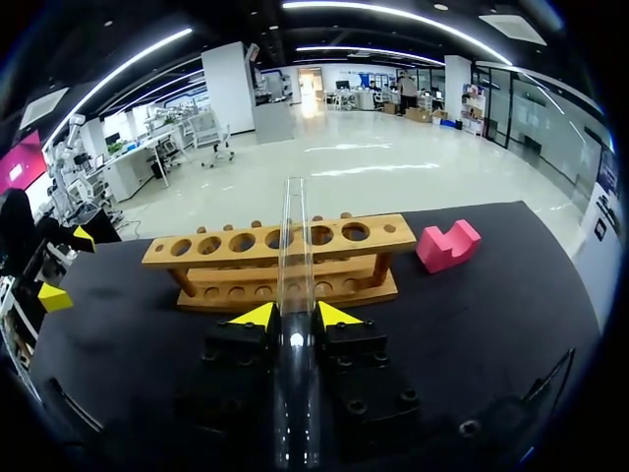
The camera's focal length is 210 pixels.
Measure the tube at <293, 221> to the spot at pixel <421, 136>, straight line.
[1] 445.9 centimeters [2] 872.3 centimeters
1
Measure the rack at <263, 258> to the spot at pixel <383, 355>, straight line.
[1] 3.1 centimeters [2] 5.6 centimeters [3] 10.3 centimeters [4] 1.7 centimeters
3
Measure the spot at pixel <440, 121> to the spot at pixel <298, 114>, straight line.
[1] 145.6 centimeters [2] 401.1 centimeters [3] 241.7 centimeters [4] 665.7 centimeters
2
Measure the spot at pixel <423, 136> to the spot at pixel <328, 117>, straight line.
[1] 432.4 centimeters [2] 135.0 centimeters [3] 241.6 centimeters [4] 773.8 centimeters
3
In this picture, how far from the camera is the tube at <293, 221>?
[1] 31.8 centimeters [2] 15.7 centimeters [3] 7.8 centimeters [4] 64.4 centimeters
2
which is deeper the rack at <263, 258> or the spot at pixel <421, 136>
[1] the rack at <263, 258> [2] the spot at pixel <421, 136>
2
